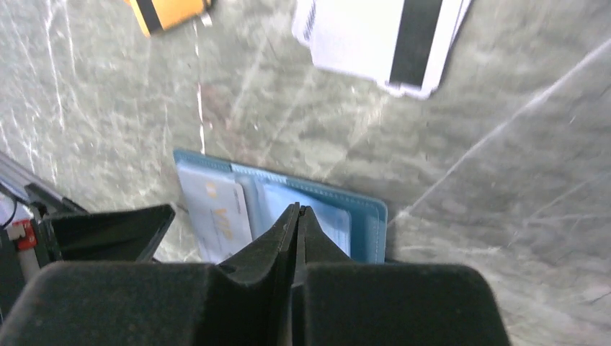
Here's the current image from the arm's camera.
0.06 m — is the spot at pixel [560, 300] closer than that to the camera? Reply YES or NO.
NO.

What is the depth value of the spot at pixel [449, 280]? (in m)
0.032 m.

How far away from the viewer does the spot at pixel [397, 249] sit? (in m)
0.164 m.

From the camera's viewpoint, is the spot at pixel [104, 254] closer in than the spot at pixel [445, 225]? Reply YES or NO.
NO.

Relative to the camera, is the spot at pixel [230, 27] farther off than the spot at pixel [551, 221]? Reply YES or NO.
YES.

